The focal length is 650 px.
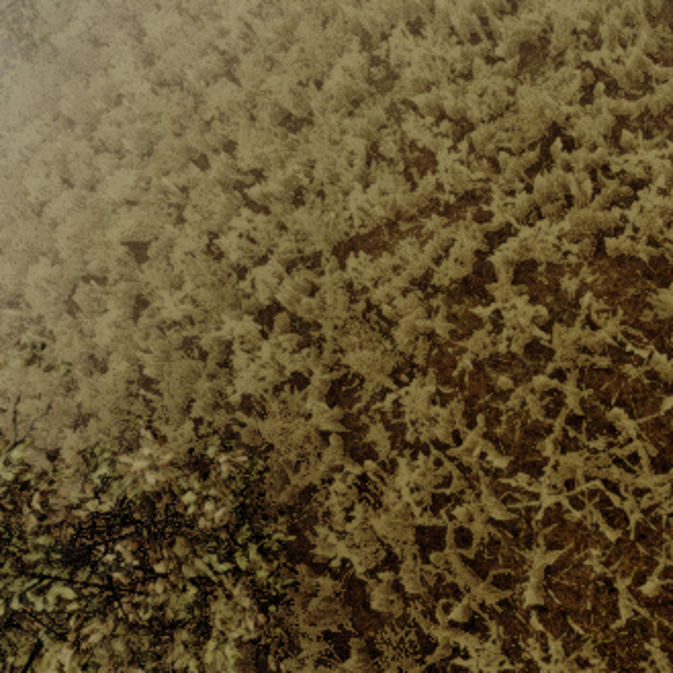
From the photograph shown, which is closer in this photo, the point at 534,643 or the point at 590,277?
the point at 534,643

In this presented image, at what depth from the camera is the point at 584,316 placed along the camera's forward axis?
5.44m

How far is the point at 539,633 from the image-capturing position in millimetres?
5252

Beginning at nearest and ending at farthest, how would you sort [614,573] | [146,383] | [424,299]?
[614,573] < [424,299] < [146,383]

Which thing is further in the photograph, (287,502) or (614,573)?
(287,502)

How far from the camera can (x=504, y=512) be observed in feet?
17.8

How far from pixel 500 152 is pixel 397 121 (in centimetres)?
145

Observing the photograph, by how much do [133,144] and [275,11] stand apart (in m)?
2.58

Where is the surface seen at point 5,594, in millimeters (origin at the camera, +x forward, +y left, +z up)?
(3314, 1629, -1235)

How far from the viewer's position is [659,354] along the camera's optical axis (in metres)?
4.98

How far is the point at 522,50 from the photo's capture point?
249 inches

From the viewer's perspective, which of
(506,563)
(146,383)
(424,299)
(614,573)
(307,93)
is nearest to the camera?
(614,573)

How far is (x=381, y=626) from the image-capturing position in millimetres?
5802

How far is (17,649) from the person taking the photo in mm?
3893

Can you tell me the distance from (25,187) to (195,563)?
6751 mm

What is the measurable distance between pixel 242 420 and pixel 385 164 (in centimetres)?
296

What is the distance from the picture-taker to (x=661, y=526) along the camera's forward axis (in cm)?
502

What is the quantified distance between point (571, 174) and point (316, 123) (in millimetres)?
2816

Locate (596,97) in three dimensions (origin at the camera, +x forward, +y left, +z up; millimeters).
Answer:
(5751, -2324, 2174)

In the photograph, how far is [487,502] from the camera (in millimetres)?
5309

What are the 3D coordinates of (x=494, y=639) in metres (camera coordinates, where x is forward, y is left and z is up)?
(5.39, -1.19, -2.27)

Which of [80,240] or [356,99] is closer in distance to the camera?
[356,99]

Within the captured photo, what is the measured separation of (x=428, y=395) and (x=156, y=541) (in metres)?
2.69
